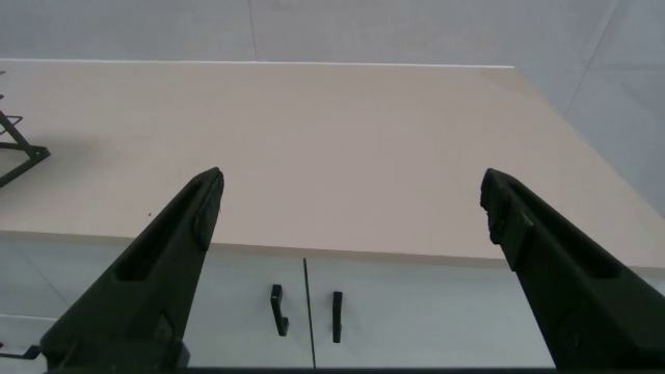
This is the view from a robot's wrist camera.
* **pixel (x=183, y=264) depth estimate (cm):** 8.6
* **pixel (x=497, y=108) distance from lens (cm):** 59.2
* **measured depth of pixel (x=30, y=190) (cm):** 44.8
